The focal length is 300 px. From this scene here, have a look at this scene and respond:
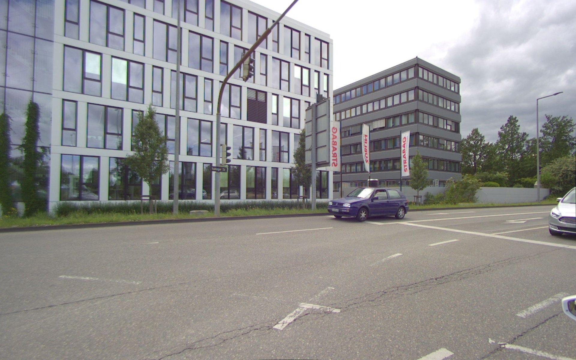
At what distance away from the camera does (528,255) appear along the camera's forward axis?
21.2 feet

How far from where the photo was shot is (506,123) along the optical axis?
6524 centimetres

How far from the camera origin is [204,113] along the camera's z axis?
2500cm

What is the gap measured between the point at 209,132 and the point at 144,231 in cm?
1827

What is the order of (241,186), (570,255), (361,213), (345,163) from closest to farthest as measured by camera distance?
(570,255)
(361,213)
(241,186)
(345,163)

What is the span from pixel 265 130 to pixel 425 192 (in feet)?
67.5

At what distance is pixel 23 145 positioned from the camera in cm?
1917

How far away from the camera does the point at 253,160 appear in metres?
27.6

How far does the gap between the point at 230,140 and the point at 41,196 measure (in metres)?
13.8

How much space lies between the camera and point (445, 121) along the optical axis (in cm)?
4955

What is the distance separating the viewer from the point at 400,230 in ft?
31.1

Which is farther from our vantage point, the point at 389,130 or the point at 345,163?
the point at 345,163

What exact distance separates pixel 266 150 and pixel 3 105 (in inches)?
738

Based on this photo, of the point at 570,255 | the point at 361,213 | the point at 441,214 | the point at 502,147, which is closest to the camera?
the point at 570,255

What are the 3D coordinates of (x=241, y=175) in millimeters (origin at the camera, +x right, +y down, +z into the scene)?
(-4453, -546, 26925)

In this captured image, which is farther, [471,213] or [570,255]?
[471,213]

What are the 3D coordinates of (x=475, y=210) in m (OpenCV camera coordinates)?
(10.91, 1.60, 17.36)

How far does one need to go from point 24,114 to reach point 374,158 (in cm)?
4450

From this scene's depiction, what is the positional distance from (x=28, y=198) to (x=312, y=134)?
18.6 m

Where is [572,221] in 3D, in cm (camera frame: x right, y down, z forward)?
(839, 111, 877)

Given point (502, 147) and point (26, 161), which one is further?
point (502, 147)

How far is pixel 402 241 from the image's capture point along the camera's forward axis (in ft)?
25.4

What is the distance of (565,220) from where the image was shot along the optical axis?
890 centimetres
